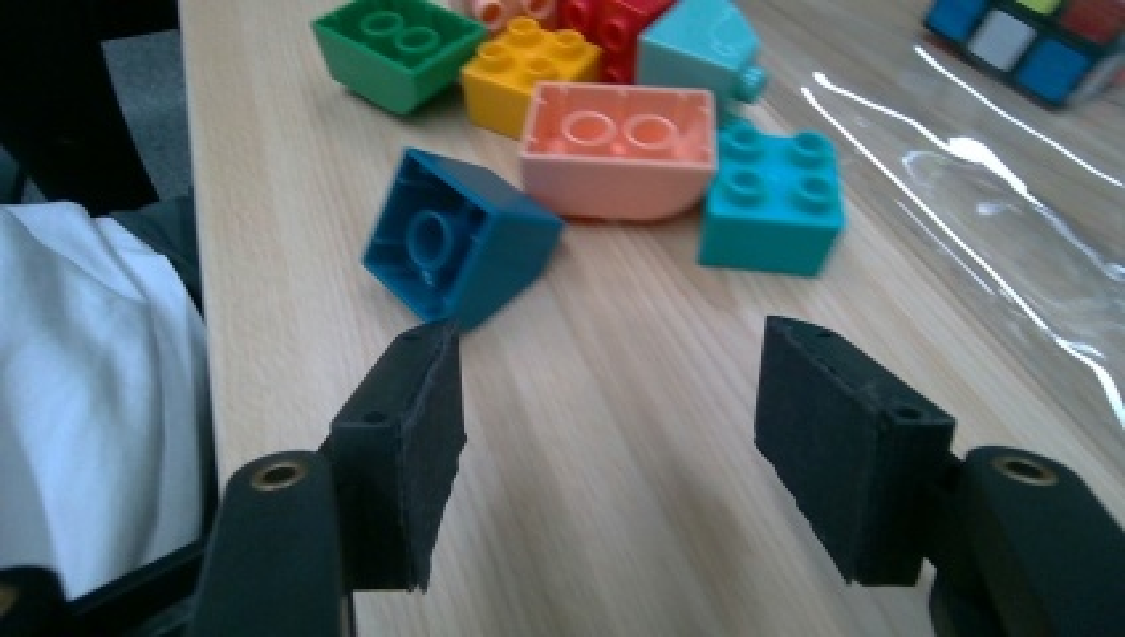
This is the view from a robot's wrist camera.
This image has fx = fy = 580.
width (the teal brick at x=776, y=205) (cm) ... 3.2
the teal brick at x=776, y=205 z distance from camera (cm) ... 13.7
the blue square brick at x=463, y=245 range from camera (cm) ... 13.2
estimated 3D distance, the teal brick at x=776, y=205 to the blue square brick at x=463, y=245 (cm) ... 7.4
